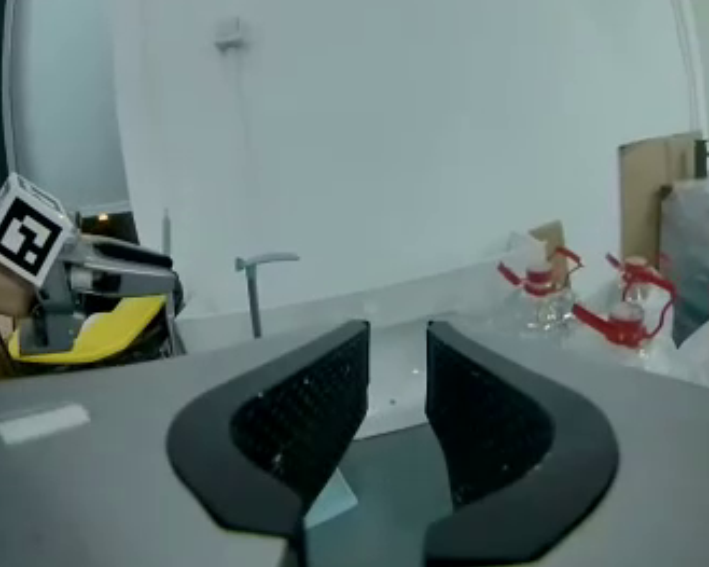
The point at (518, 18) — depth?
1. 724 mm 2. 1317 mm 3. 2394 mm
1.
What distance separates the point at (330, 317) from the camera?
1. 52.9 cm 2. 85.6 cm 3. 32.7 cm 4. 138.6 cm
2.
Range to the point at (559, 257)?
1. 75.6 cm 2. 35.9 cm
1.
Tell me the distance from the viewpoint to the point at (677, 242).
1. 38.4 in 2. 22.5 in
1.
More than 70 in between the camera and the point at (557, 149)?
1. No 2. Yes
1.
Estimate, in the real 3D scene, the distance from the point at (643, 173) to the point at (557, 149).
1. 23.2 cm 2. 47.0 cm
2.
